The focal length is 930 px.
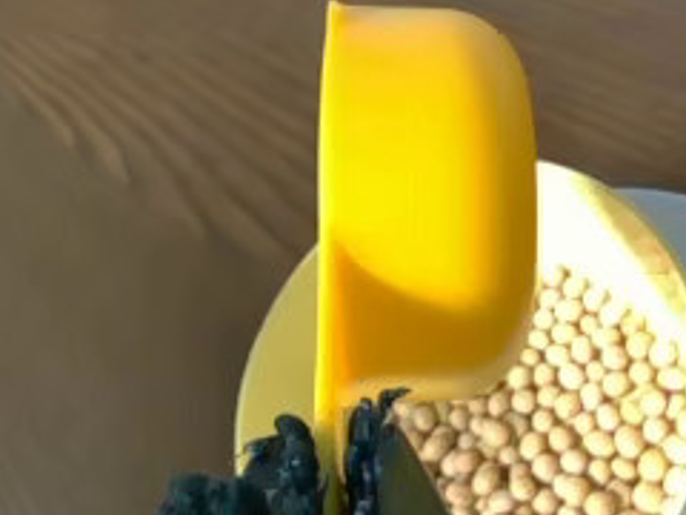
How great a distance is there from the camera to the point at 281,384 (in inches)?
10.03

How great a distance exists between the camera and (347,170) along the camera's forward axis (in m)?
0.11

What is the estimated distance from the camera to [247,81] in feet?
1.46

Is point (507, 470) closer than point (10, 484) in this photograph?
Yes

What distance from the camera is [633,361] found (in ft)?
0.77

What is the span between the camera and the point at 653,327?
9.03 inches

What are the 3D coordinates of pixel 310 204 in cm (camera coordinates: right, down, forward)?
(-1.4, -2.3, 38.5)

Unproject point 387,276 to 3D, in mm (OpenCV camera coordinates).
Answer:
(5, 2, 104)

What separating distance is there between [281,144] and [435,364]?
0.31 metres

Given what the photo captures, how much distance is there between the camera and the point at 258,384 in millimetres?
251

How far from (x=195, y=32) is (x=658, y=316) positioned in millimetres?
338

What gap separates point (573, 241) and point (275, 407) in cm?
8.9

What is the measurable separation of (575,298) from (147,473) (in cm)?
19.5

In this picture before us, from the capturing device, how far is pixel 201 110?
453 millimetres

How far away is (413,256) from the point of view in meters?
0.10

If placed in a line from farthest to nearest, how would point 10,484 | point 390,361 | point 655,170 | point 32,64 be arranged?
1. point 32,64
2. point 10,484
3. point 655,170
4. point 390,361

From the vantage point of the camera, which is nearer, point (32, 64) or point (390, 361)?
point (390, 361)

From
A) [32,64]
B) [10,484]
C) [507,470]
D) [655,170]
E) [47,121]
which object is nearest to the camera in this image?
[507,470]

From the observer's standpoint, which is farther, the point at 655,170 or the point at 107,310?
the point at 107,310

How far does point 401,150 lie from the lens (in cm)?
10.7

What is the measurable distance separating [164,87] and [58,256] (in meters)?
0.10

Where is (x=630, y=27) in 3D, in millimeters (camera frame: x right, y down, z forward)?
(105, -85, 340)

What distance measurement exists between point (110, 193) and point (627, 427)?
12.08 inches
